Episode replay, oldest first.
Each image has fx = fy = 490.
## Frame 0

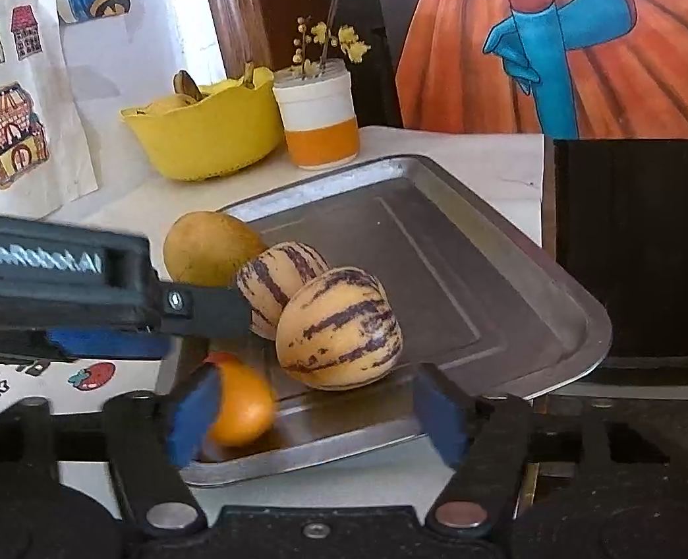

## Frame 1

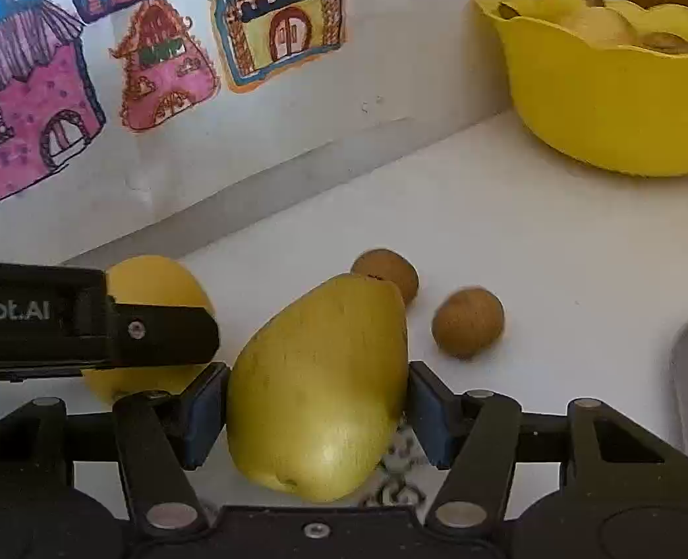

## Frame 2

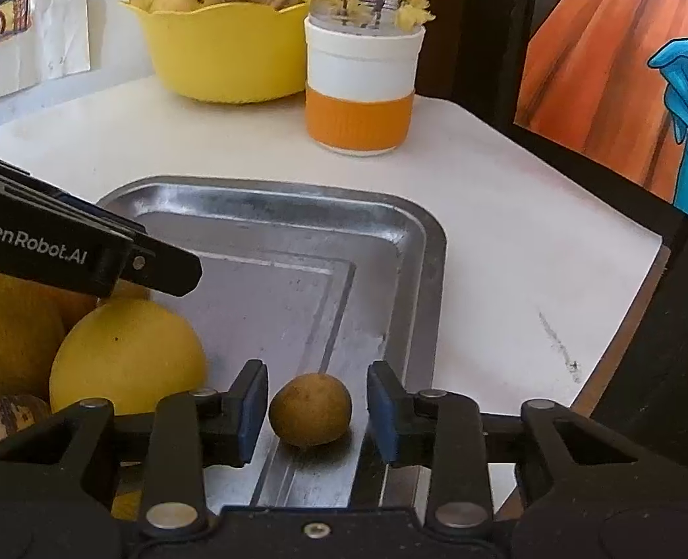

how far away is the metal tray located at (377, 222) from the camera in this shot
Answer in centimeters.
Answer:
26.0
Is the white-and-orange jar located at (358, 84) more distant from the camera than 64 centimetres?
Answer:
nope
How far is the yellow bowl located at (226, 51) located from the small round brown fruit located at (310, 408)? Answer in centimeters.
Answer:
28.5
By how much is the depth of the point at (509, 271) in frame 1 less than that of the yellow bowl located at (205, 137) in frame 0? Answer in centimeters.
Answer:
26.2
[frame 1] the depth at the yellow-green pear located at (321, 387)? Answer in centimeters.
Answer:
11.2
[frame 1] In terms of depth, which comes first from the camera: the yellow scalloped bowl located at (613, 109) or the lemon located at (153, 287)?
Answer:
lemon
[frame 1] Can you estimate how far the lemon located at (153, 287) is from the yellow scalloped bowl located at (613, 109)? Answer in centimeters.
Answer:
24.6
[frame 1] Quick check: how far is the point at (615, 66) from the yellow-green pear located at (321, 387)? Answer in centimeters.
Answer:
21.8
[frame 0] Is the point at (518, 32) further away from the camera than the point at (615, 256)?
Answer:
nope
